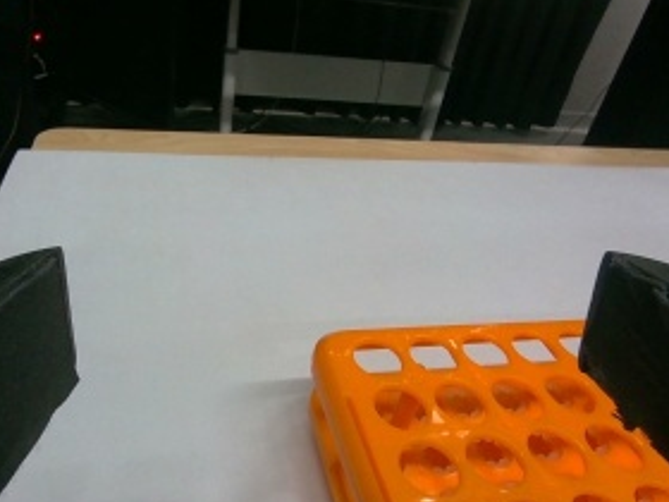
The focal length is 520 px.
Prompt: What's the depth to the spot at (467, 25) in m? Number only.
Response: 2.28

Prompt: The spot at (158, 199) is less than 0.2 m from camera, true?
Response: Nope.

Prompt: Tell me how much more distant the spot at (249, 115) is than the orange plastic tube tray near (476, 429). Report lengths in m. Number only.
Response: 2.01

